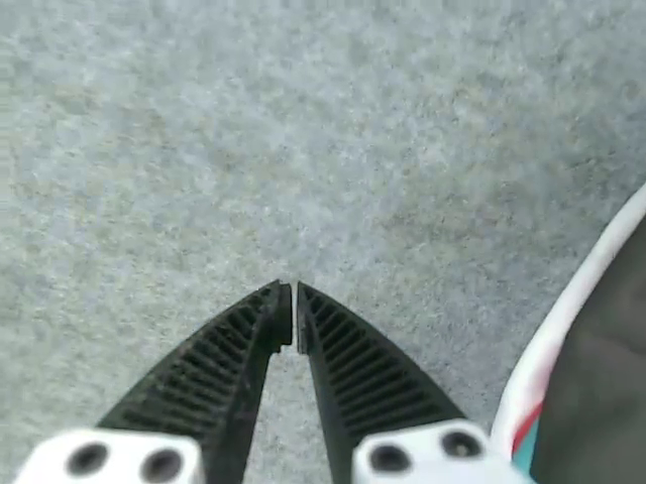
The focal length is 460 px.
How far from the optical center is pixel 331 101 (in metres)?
0.145

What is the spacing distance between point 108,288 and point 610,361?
164mm

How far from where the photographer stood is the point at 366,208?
0.157 meters

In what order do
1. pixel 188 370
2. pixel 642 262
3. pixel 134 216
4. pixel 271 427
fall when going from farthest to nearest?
1. pixel 271 427
2. pixel 134 216
3. pixel 642 262
4. pixel 188 370

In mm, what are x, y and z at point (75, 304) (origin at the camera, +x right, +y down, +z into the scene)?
(-93, 26, 176)

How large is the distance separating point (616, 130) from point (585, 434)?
0.301ft

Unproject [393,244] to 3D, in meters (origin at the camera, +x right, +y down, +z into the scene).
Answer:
(0.027, 0.003, 0.162)

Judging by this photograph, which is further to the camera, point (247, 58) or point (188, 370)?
point (247, 58)

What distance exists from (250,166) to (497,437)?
0.143m

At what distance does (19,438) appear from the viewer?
0.203 m

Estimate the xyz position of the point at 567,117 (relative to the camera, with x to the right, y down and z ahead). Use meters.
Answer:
(0.078, -0.037, 0.144)

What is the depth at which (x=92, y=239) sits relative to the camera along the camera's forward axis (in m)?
0.166

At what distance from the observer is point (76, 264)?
17.0 cm

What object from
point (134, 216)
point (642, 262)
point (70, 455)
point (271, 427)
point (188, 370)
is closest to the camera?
point (70, 455)

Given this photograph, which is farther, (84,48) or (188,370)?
(84,48)

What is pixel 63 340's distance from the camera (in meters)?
0.182

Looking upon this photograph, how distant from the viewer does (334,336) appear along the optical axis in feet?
0.360

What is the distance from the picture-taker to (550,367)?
17.0 centimetres

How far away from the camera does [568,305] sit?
0.165 metres

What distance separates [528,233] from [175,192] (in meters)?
0.122

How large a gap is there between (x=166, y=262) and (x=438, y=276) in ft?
0.326

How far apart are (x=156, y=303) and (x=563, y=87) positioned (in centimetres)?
15.7

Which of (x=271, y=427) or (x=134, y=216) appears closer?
(x=134, y=216)
